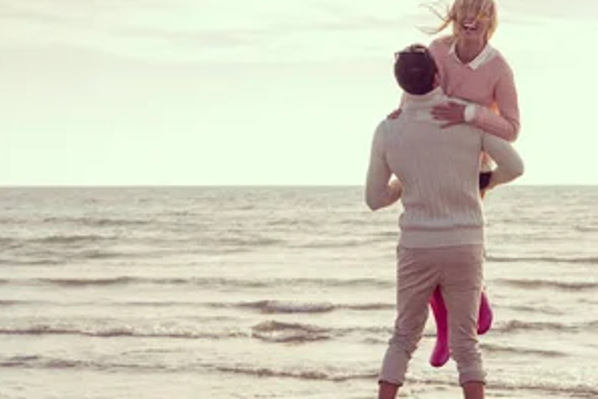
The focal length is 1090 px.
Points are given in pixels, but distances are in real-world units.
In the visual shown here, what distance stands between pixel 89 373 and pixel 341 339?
349 cm

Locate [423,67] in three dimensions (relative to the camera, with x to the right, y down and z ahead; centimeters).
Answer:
(60, -63, 515)

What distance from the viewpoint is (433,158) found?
208 inches

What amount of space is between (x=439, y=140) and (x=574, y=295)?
13366 mm

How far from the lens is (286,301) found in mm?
17853

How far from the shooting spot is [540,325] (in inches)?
563

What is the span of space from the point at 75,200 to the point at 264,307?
185ft

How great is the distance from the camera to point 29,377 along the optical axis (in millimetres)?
11230

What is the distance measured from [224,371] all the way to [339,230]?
24.2 meters

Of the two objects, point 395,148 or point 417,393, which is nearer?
point 395,148

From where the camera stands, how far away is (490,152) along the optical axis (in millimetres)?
5335

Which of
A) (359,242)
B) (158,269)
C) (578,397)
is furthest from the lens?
(359,242)

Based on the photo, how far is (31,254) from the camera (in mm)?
28082

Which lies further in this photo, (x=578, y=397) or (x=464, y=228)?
(x=578, y=397)

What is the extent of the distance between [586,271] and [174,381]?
507 inches

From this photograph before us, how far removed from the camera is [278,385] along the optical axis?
1077cm

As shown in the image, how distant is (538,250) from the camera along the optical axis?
26459 mm

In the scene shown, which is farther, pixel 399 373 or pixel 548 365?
pixel 548 365

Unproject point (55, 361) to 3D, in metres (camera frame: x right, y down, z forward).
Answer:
(-2.60, 1.74, 12.13)

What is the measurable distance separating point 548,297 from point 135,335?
23.1 feet

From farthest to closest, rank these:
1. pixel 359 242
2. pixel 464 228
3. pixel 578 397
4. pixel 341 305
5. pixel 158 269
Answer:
1. pixel 359 242
2. pixel 158 269
3. pixel 341 305
4. pixel 578 397
5. pixel 464 228

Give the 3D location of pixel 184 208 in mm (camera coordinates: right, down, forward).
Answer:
(-5866, 449, 57007)

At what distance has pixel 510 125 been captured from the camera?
526cm
